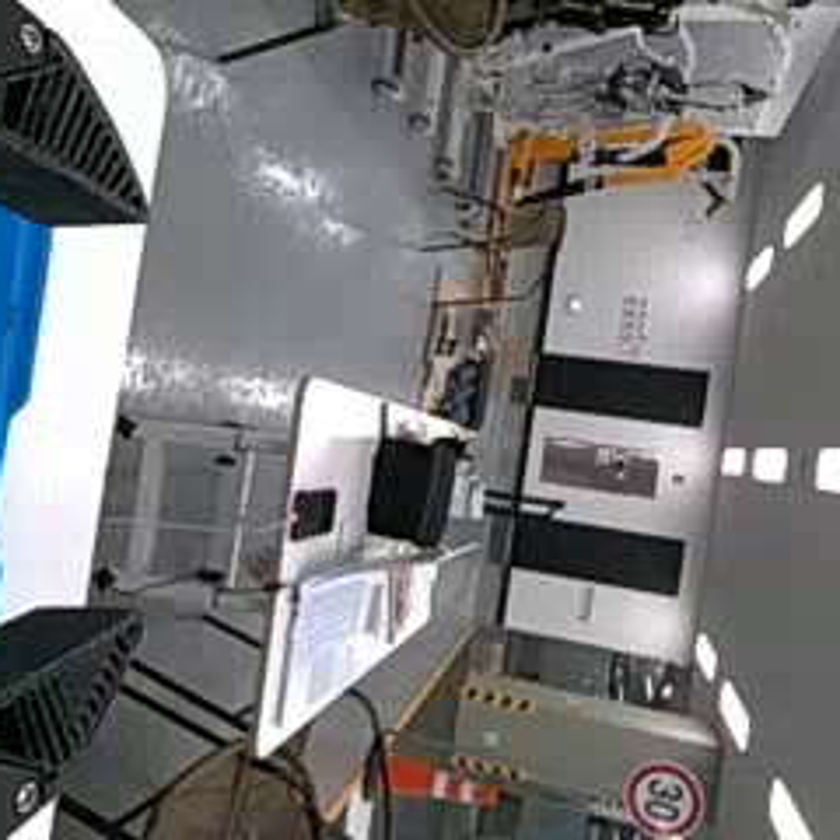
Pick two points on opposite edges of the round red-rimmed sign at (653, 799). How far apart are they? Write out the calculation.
True span ~ 46.4 cm
Edge pixels: (624, 799), (705, 799)
Span in pixels = 705 - 624 = 81 px
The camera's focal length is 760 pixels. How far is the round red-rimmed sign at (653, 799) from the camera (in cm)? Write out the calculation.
Distance = focal length * true span / span in pixels = 760 * 46.4 / 81 = 435.4 cm
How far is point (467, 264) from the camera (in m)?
5.06
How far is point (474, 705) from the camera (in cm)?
746.0
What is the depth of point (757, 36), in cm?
363.4
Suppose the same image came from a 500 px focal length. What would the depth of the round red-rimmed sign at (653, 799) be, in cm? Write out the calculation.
Distance = focal length * true span / span in pixels = 500 * 46.4 / 81 = 286.4 cm
